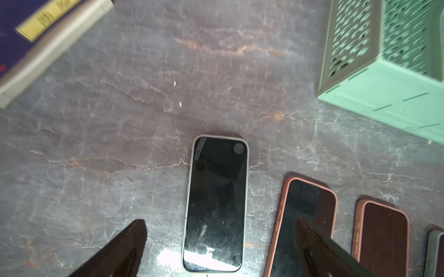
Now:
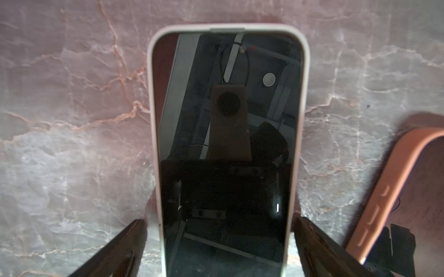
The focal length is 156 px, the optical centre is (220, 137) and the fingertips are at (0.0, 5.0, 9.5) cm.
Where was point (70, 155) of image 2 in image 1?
[142, 182]
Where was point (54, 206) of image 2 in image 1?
[122, 211]
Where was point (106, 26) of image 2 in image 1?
[175, 129]
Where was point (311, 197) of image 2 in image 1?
[255, 207]
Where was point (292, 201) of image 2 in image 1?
[246, 209]
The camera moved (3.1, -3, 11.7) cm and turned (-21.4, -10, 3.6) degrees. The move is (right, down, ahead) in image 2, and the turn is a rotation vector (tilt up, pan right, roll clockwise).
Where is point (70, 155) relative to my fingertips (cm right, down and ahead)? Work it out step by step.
In image 1: (142, 182)
Lens distortion: small
Without the rotation = (142, 182) rotated by (21.4, 10, -3.6) degrees = (177, 125)
Disparity in x = 177 − 70 = 107 px
Pixels from centre = 177 − 220 = -43 px
Depth = (focal length × move right − pixels from centre × move ahead) / disparity = (156 × 3.1 − (-43) × 11.7) / 107 = (483.6 − (-503.1)) / 107 = 986.7 / 107 = 9.2 cm
Right of the camera = (x − centre x) × depth / focal length = (70 − 220) × 9.2 / 156 = -8.8 cm
Down from the camera = (y − centre y) × depth / focal length = (155 − 137) × 9.2 / 156 = 1.1 cm
Offset = (right, down, depth) − fingertips = (-8.8, 1.1, 9.2) − (0.0, 5.0, 9.5) = (-8.8, -3.9, -0.3) cm
Would closing now pinch that exact spot? no
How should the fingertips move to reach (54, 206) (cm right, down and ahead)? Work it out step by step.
In image 1: (122, 211)
Lens distortion: small
Without the rotation = (122, 211) rotated by (21.4, 10, -3.6) degrees = (166, 149)
Disparity in x = 166 − 54 = 112 px
Pixels from centre = 166 − 220 = -54 px
Depth = (focal length × move right − pixels from centre × move ahead) / disparity = (156 × 3.1 − (-54) × 11.7) / 112 = (483.6 − (-631.8)) / 112 = 1115.4 / 112 = 10.0 cm
Right of the camera ≈ -10.7 cm
Down from the camera ≈ 4.2 cm
Offset = (right, down, depth) − fingertips = (-10.7, 4.2, 10.0) − (0.0, 5.0, 9.5) = (-10.7, -0.8, 0.5) cm
Would closing now pinch that exact spot? no
